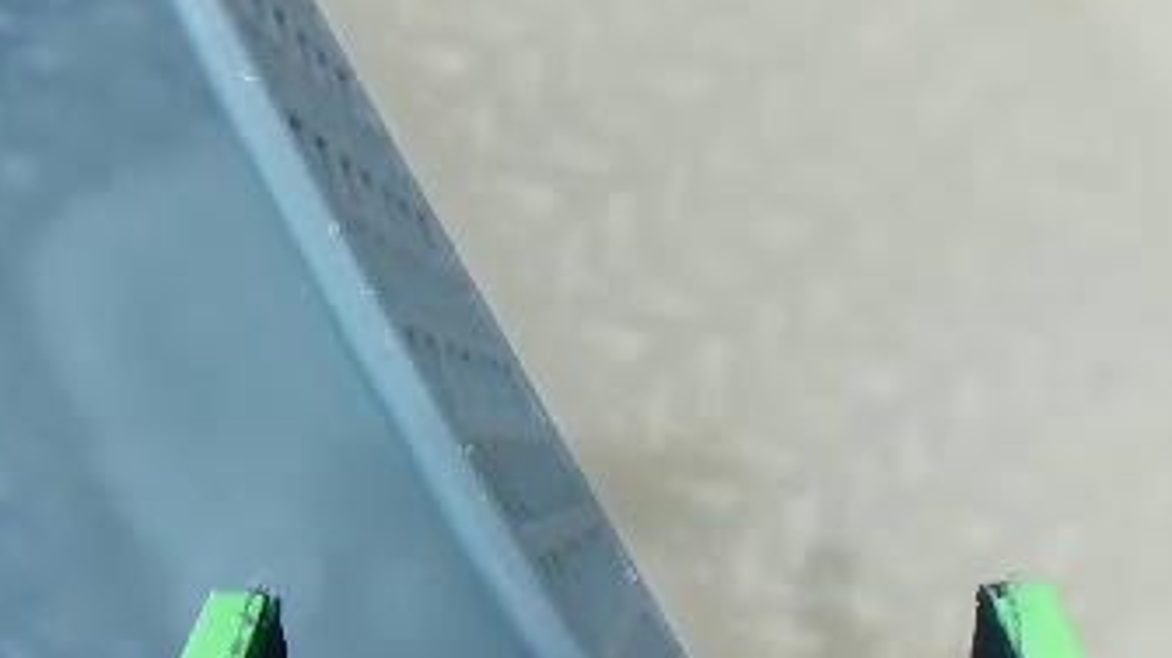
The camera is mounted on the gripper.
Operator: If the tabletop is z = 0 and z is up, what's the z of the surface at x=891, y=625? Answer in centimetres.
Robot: 0.0 centimeters
